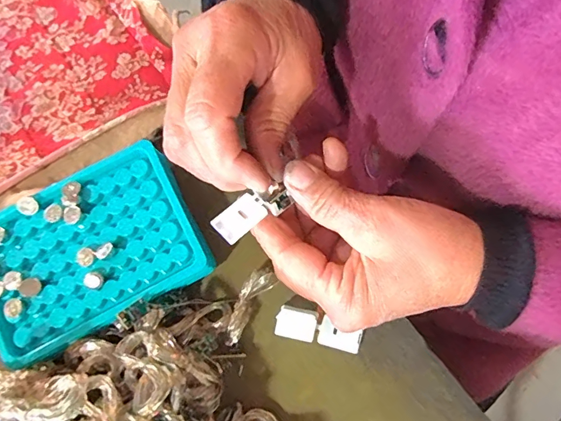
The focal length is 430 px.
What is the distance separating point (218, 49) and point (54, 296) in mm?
183

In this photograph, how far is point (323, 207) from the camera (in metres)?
0.23

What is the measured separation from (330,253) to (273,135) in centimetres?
7.8

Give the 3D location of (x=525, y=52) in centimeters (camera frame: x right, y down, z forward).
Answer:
(10.4, -6.7, 17.3)

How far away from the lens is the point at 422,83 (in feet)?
0.77

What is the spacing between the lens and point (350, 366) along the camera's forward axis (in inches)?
10.72

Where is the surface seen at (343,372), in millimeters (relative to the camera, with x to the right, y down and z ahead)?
(41, 104, 271)

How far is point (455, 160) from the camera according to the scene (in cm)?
24.1

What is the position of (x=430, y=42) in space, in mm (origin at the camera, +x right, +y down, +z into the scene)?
(81, -91, 224)

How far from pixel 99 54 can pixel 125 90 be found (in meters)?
0.04

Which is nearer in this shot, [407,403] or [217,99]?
[217,99]

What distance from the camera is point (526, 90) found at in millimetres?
190

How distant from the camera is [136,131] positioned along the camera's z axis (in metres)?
0.31

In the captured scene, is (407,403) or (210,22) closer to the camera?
(210,22)

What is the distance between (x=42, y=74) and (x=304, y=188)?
235 millimetres

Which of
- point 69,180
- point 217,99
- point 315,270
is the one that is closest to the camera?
point 217,99

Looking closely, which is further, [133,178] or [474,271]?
[133,178]

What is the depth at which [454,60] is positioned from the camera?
0.20m

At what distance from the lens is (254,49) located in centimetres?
20.8

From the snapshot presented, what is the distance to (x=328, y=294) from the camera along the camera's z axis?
0.701ft

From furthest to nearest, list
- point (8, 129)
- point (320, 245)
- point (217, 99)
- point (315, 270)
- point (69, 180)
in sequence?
point (8, 129) > point (69, 180) > point (320, 245) > point (315, 270) > point (217, 99)

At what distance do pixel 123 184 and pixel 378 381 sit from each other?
0.680ft

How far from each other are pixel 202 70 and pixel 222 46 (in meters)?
0.01
